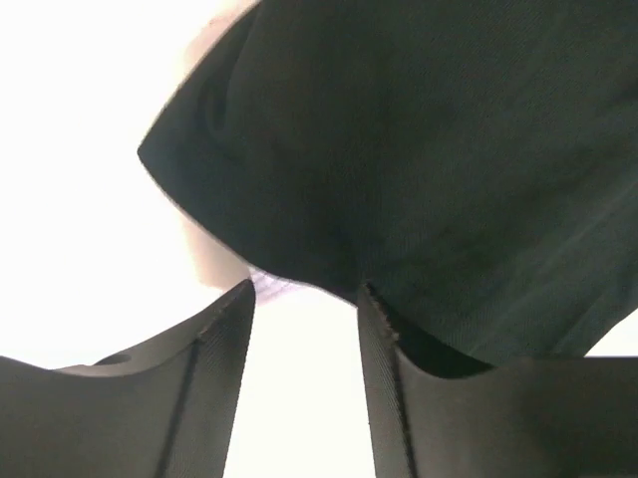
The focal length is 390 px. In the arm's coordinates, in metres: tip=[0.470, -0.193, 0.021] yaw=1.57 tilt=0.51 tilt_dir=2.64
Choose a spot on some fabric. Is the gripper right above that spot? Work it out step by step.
Fabric: pixel (433, 151)
Going straight down, the gripper lands at: (303, 286)
Error right in the image ≈ 0.044 m
Error up in the image ≈ 0.051 m
Image right, in the arm's axes = (cos(yaw), sin(yaw)) = (cos(1.57), sin(1.57)) = (0.001, 1.000)
Image up, in the arm's axes = (-sin(yaw), cos(yaw)) = (-1.000, 0.001)
Move = error right × image right + error up × image up = 0.044 × (0.001, 1.000) + 0.051 × (-1.000, 0.001) = (-0.051, 0.044) m
Target = tip + move = (0.470, -0.193) + (-0.051, 0.044) = (0.419, -0.149) m
Length of the move = √((-0.051)² + 0.044²) = 0.067 m
Lined up (within 0.02 m)? 0.067 ≥ 0.02, so no
